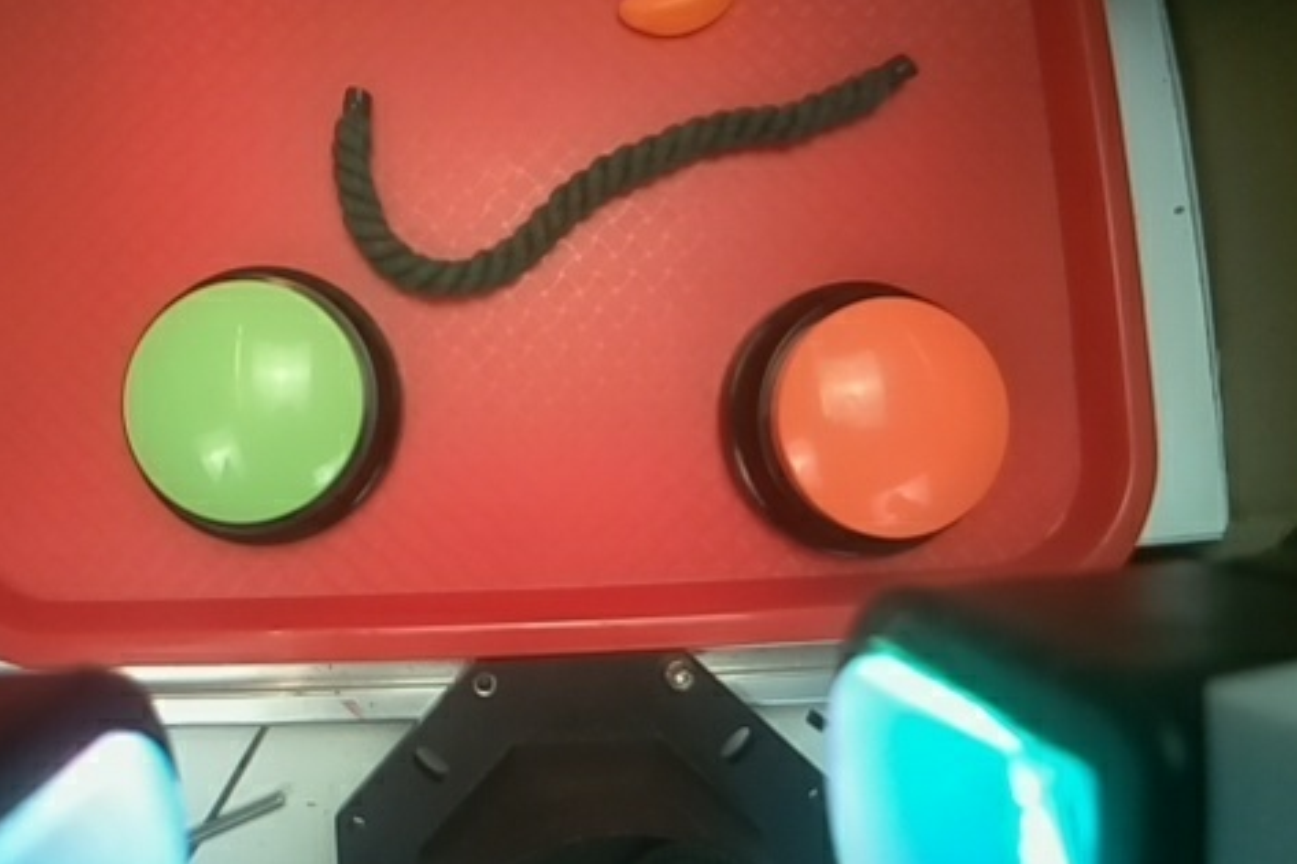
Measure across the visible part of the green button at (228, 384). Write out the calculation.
True size: about 6.9 cm
Edge pixels: (160, 316), (331, 487)
Apparent size = sqrt((331 - 160)^2 + (487 - 316)^2) = 242 px
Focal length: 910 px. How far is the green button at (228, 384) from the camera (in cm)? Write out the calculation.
Distance from the camera = focal length * true size / apparent size = 910 * 6.9 / 242 = 25.9 cm
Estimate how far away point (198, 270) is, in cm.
30.0
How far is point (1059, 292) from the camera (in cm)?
30.6
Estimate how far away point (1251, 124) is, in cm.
28.9
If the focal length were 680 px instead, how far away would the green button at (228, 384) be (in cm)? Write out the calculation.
Distance from the camera = focal length * true size / apparent size = 680 * 6.9 / 242 = 19.4 cm
